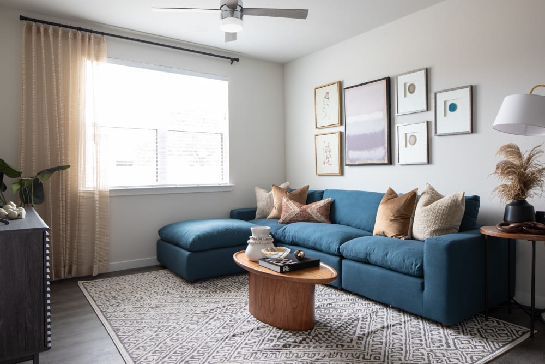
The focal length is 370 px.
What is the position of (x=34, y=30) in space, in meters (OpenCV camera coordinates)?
(-2.29, -1.46, 3.60)

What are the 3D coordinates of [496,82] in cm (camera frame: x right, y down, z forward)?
(186, -83, 311)

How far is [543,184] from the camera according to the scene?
9.41 ft

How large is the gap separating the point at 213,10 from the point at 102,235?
255cm

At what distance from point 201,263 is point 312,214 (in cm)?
131

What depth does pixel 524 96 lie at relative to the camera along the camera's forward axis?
241 cm

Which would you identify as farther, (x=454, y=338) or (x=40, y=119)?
(x=40, y=119)

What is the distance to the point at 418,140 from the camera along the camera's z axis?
3.72 meters

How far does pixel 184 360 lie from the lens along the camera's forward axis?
2.12 metres

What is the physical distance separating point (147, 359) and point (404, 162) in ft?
9.73

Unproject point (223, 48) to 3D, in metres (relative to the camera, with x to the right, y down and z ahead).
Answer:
(-0.63, -1.71, 4.78)

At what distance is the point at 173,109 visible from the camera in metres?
4.54

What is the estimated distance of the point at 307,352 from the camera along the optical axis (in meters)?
2.19

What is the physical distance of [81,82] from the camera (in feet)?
12.6

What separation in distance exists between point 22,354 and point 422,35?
4010mm

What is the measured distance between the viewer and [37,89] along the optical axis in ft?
12.0

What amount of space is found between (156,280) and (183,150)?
64.8 inches

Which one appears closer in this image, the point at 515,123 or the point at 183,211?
the point at 515,123

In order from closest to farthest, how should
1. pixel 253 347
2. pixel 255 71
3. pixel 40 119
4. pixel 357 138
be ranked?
pixel 253 347
pixel 40 119
pixel 357 138
pixel 255 71

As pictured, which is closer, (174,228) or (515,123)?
(515,123)

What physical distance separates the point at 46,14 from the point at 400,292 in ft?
13.6

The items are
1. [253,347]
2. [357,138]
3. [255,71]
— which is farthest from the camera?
[255,71]

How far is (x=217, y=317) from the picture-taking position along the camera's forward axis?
108 inches
